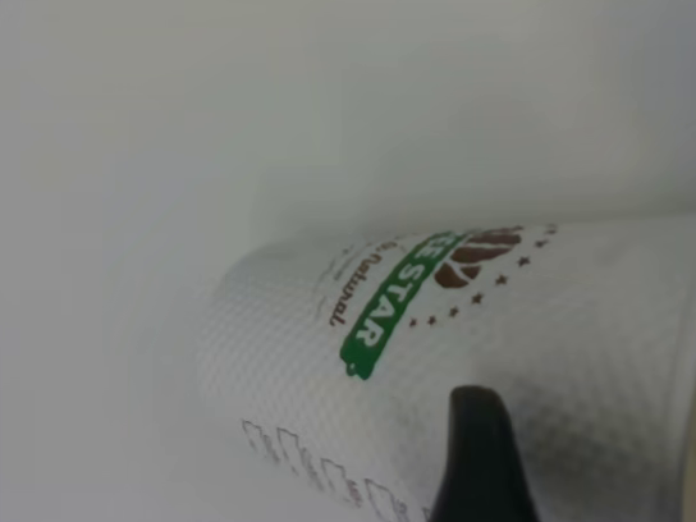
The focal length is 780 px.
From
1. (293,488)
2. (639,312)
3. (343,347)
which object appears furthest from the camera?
(293,488)

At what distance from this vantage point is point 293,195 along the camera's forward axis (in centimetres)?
26.4

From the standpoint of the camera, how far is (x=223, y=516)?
0.277 m

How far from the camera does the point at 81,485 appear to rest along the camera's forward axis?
0.315 meters

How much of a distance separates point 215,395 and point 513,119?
114 mm

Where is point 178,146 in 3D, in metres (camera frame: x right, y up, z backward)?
(-0.062, 0.042, -0.288)

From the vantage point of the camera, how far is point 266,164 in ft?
0.883

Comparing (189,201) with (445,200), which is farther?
(189,201)

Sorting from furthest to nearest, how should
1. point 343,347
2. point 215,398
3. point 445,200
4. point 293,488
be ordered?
point 293,488
point 445,200
point 215,398
point 343,347

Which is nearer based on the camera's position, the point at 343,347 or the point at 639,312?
the point at 639,312

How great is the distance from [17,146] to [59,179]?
29mm

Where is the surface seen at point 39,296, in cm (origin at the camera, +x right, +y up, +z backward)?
(-12.7, -1.5, -32.6)

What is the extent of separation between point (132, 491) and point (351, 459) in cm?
16.6

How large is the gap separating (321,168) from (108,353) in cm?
11.9

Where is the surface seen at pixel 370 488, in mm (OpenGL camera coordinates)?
(5, -47, -161)

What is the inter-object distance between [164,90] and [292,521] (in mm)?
160

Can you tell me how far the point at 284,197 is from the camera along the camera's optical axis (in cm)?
26.6

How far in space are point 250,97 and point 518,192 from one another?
4.01 inches

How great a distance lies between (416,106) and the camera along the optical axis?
0.241 metres

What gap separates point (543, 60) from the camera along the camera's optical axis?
0.730 feet

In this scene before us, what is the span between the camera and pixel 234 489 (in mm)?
275

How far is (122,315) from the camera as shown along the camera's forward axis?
0.303 meters

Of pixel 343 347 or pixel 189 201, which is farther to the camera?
pixel 189 201
